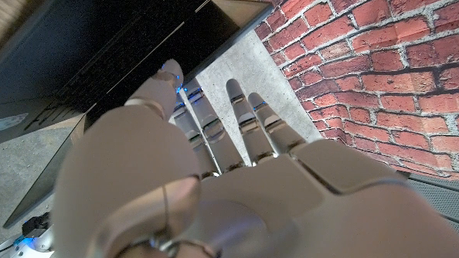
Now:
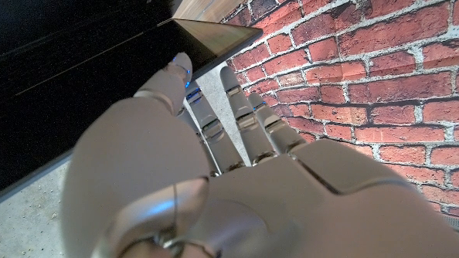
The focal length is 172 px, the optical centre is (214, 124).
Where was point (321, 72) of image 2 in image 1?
[371, 38]
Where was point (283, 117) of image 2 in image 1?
[328, 94]
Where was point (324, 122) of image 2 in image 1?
[379, 94]
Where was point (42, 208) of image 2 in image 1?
hidden
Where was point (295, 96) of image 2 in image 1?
[342, 69]
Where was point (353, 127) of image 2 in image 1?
[416, 96]
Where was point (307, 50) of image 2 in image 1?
[351, 16]
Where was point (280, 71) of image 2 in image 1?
[321, 44]
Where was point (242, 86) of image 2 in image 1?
[280, 66]
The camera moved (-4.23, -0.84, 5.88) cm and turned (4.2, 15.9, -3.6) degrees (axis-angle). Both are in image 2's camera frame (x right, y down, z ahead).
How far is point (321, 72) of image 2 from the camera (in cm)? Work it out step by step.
In image 1: (371, 38)
Lens distortion: small, but non-square pixels can throw off triangulation
Depth ≈ 58.0 cm
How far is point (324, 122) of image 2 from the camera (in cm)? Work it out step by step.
In image 1: (379, 94)
Lens distortion: small
With the camera's turn undone = (379, 94) rotated by (-4.2, -15.9, 3.6) degrees = (305, 118)
Shift in x = 305 − 324 = -19 px
Pixels from centre = 305 − 214 = 91 px
Depth = (focal length × move right − pixels from centre × move ahead) ÷ shift = (172 × (-4.23) − 91 × 5.88) ÷ (-19) = (-727.56 − 535.08) ÷ (-19) = -1262.64 ÷ (-19) = 66.5 cm
